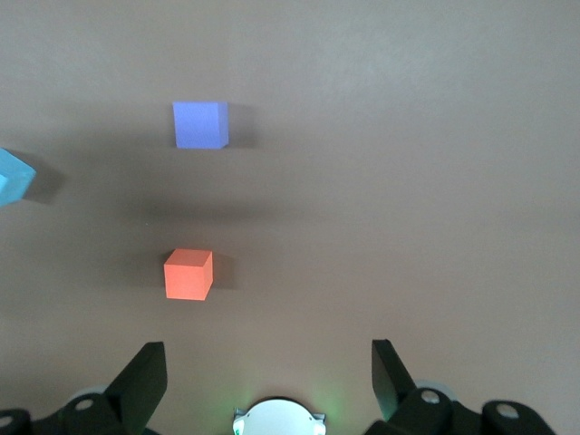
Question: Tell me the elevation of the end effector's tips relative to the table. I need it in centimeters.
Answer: 40.3 centimeters.

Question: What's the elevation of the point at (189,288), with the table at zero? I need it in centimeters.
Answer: 6.2 centimeters.

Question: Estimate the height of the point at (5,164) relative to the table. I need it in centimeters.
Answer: 3.0 centimeters.

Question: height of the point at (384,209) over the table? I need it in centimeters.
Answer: 0.0 centimeters.

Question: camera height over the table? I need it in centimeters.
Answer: 53.7 centimeters.

